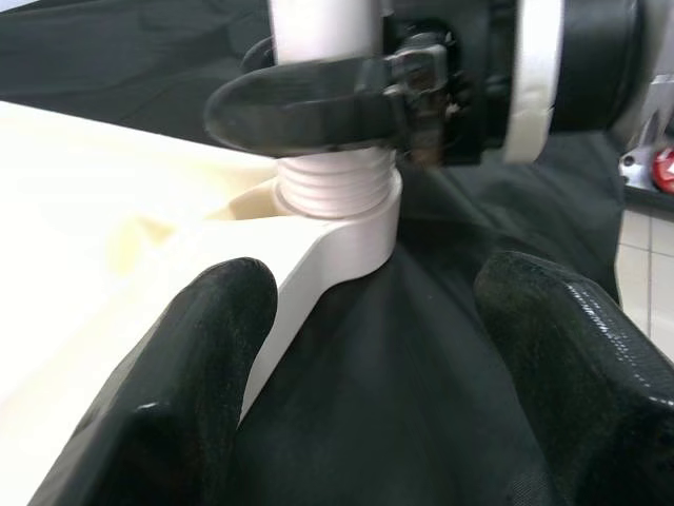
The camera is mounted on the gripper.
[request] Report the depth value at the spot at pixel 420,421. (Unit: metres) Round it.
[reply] Roughly 0.15 metres from the viewpoint.
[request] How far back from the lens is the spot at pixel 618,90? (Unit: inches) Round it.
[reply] It's about 5 inches away.
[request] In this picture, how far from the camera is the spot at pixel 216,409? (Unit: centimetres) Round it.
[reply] Close to 7 centimetres.
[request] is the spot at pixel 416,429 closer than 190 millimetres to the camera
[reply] yes
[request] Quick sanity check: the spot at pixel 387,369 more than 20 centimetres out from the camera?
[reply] no
